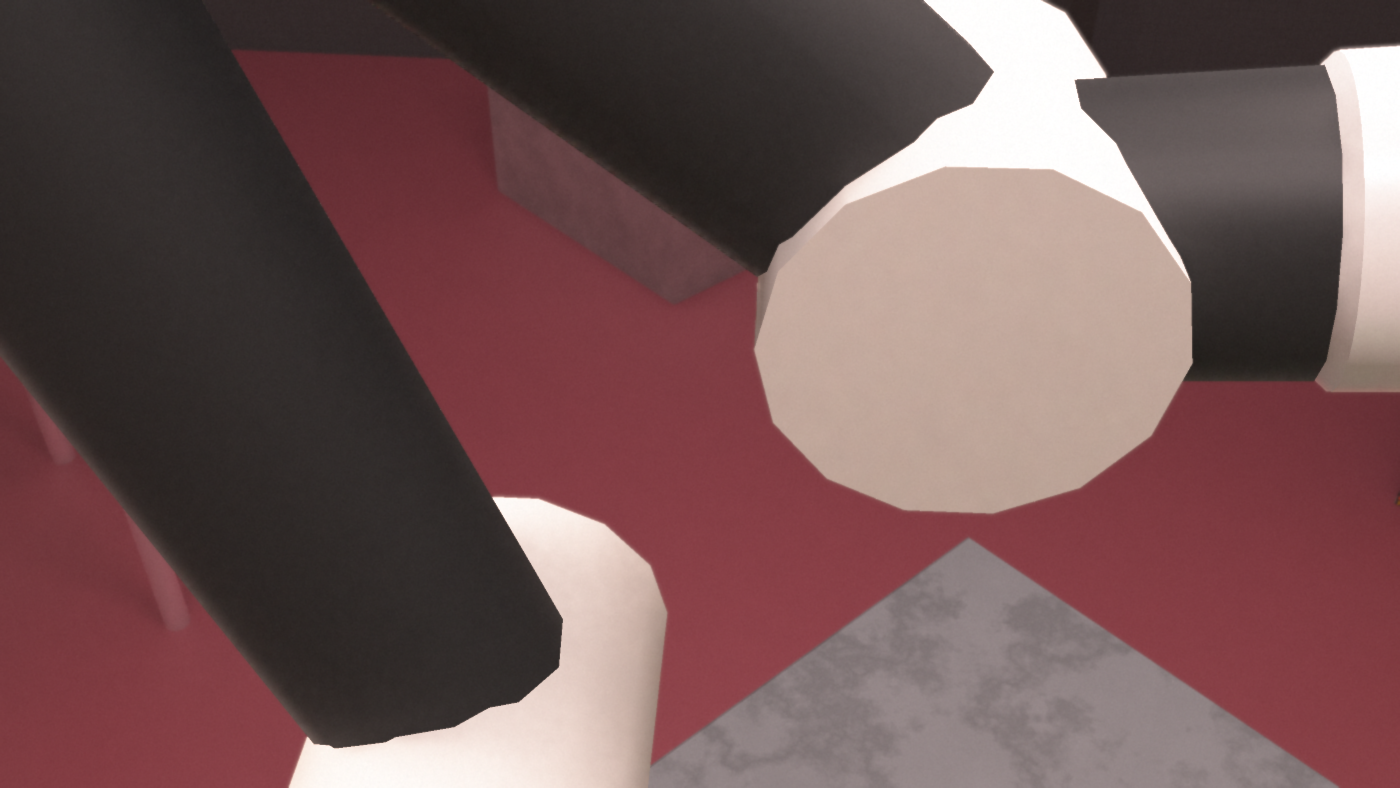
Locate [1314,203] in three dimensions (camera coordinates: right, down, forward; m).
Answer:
(0.108, -0.033, 0.234)

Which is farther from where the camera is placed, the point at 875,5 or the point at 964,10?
the point at 964,10

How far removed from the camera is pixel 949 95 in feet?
0.781

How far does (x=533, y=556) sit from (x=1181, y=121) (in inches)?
6.74

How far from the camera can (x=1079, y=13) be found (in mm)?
2169

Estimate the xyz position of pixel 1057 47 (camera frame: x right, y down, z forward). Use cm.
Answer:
(7.3, -7.1, 27.3)

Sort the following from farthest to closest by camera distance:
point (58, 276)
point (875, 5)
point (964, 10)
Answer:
point (964, 10) → point (875, 5) → point (58, 276)

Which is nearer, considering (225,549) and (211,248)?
(211,248)

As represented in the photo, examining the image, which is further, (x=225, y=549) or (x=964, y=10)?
(x=964, y=10)

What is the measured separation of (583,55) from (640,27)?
0.41 inches

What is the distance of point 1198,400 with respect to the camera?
6.207ft

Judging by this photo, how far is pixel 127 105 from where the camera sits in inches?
7.95

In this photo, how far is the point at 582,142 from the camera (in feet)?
0.770

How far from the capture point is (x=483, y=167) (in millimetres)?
2426

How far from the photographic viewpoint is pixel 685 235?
201.3 centimetres

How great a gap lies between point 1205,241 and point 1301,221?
1.6 centimetres

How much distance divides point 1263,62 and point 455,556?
2.730 m

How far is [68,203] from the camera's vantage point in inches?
7.96

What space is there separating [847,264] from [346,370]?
0.301 feet

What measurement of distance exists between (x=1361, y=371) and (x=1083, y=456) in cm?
5.2

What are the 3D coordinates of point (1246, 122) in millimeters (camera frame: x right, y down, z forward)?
(99, -49, 241)

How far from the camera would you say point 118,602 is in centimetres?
158.1

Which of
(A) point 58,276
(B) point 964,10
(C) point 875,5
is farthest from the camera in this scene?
(B) point 964,10
